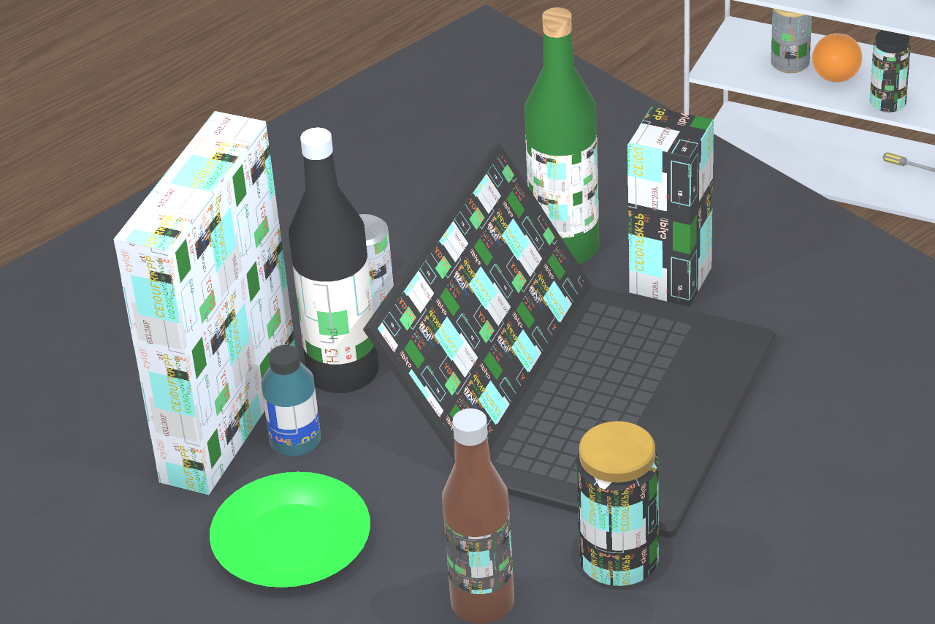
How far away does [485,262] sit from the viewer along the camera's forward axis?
2.498 meters

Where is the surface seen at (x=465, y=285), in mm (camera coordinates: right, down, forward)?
(-2, -27, 2466)

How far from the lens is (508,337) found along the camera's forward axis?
250.1cm

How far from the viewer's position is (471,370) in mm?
2445

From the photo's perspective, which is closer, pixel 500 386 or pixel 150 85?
pixel 500 386

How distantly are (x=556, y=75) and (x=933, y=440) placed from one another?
1.759ft

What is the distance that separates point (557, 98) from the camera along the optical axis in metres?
2.546

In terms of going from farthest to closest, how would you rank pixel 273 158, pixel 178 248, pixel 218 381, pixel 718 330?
pixel 273 158 → pixel 718 330 → pixel 218 381 → pixel 178 248

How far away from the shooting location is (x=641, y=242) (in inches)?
101.66

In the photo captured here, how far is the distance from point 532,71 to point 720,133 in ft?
4.791

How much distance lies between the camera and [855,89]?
413.9cm

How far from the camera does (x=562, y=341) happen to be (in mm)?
2562

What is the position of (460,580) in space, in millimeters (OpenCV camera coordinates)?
(-6, 247, 2253)

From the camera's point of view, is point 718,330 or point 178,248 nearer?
point 178,248

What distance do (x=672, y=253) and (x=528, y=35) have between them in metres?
0.545

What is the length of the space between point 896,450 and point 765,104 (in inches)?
82.09

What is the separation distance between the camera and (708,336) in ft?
8.387
